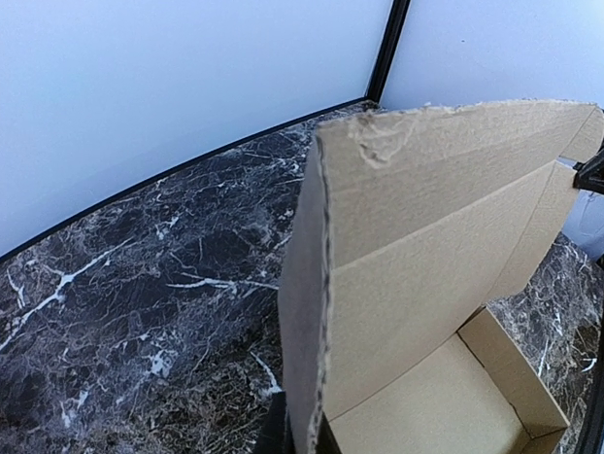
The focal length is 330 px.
proximity winner the surface at [216, 120] vs the surface at [228, 271] = the surface at [228, 271]
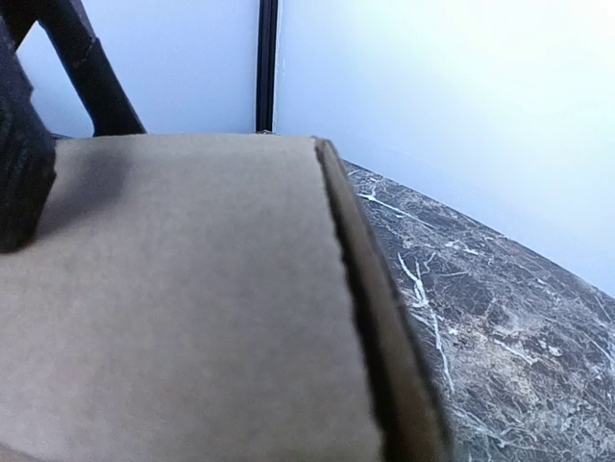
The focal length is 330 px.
proximity winner the surface at [457, 127] vs the surface at [506, 360] = the surface at [506, 360]
